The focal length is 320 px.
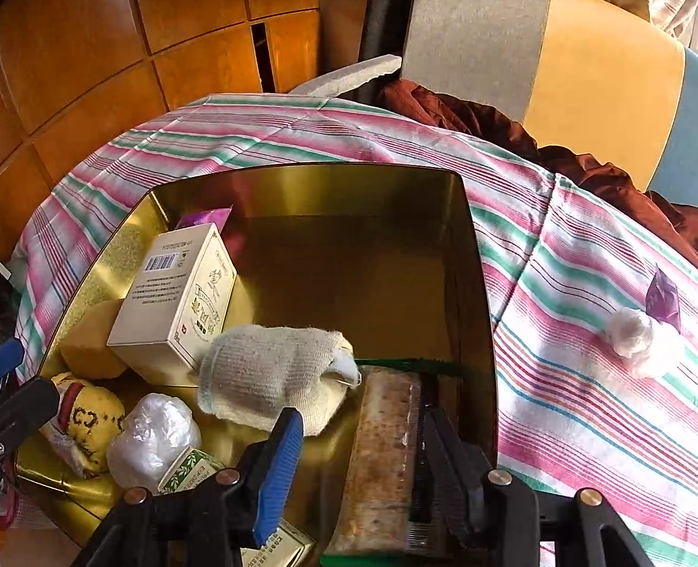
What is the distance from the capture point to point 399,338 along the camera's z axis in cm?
19.4

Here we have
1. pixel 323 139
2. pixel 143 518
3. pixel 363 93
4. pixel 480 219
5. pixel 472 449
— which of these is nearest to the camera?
pixel 143 518

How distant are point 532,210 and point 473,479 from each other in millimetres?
274

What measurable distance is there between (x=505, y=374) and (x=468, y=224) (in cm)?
9.4

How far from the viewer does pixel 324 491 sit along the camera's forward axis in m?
0.14

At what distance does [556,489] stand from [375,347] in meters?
0.14

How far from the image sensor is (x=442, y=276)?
22.1cm

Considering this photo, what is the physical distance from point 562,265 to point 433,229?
119mm

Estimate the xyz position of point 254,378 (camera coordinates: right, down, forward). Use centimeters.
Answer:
(-4.3, 4.2, 13.7)

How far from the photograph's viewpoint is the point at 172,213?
0.914 feet

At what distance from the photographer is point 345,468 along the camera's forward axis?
0.15m

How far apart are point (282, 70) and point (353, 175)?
3.477ft

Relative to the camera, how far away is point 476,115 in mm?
434

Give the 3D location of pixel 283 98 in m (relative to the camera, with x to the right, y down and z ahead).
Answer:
(-0.117, -0.332, 0.495)

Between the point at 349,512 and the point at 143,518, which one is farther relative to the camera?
the point at 349,512

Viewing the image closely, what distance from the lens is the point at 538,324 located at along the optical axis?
0.20 m

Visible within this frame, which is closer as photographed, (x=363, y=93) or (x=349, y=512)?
(x=349, y=512)

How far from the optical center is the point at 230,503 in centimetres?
6.2

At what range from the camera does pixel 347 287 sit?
222 millimetres

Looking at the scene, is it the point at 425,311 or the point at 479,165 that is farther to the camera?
the point at 479,165

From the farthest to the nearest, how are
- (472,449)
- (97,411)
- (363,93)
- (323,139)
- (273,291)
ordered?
(363,93) → (323,139) → (273,291) → (97,411) → (472,449)

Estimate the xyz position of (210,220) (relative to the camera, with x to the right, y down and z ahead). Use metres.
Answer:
(-0.115, -0.055, 0.248)

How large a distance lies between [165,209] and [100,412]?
204 mm
